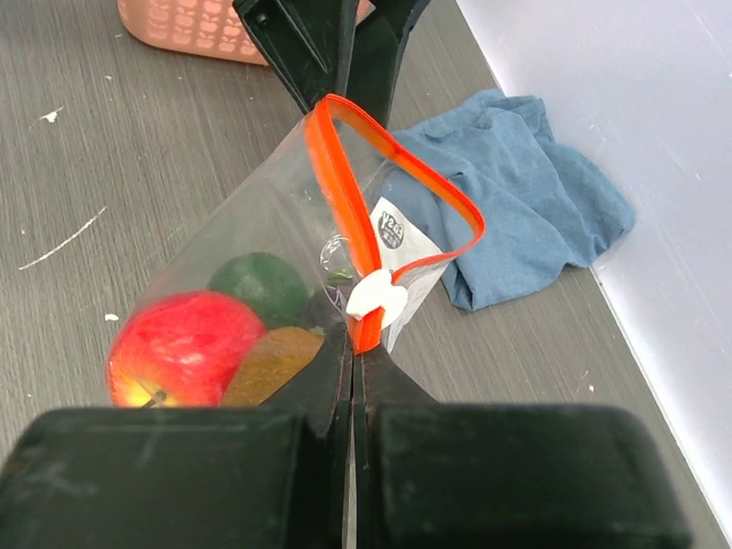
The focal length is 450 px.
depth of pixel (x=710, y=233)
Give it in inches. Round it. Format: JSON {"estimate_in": 21}
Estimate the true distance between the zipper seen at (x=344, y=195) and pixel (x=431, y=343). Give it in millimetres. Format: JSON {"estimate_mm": 348}
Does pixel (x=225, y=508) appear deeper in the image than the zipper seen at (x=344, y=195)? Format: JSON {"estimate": false}
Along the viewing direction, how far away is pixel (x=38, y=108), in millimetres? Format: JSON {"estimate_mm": 382}
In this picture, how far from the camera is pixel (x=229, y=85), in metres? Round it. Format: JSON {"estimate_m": 0.48}
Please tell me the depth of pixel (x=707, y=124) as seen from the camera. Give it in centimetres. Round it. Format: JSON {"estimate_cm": 51}
